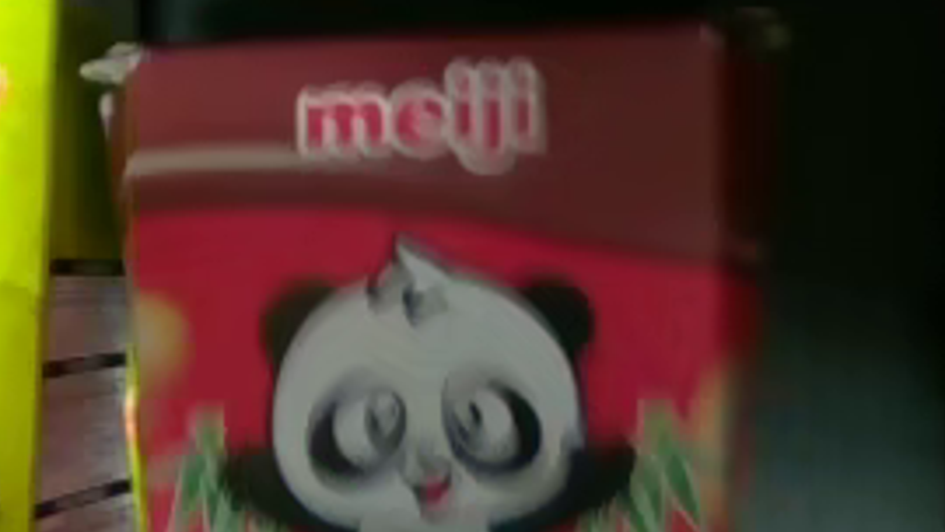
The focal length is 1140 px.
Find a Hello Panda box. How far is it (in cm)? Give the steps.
Position in the image: (442, 246)
Opposite edges: (145, 514), (730, 503)
Apparent span = sqrt((730 - 145)**2 + (514 - 503)**2) = 585 px
Physical span ~ 5.8 cm
Distance from the camera = focal length * physical span / apparent span = 1140 * 5.8 / 585 = 11.3 cm
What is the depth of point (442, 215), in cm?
11.0
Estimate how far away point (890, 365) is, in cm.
15.5
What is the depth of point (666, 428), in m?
0.111
